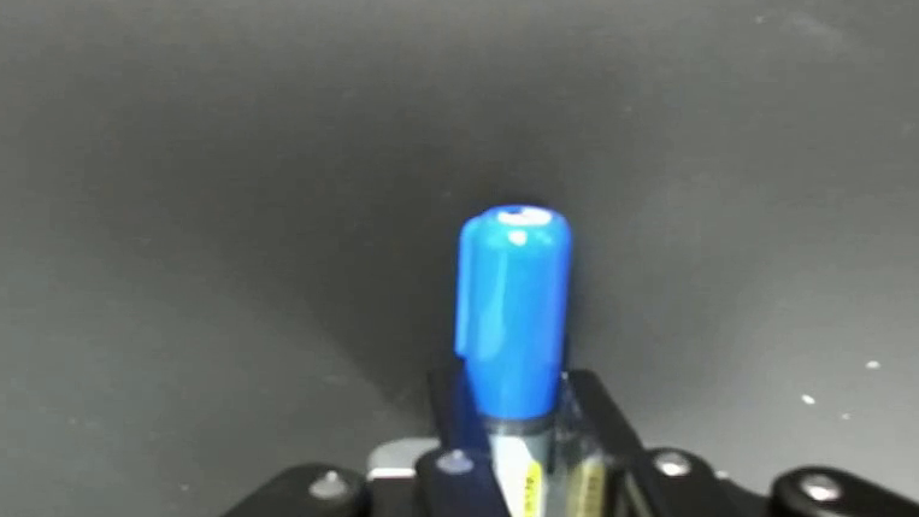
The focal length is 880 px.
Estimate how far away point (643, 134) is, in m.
0.16
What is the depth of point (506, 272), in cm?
15.7
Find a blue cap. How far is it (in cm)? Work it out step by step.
Pixel: (517, 240)
Edge pixels: (506, 421), (517, 206)
Span in the image = sqrt((517 - 506)**2 + (421 - 206)**2) = 215 px
True span ~ 4.0 cm
Depth = focal length * true span / span in the image = 880 * 4.0 / 215 = 16.4 cm
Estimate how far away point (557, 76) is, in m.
0.16
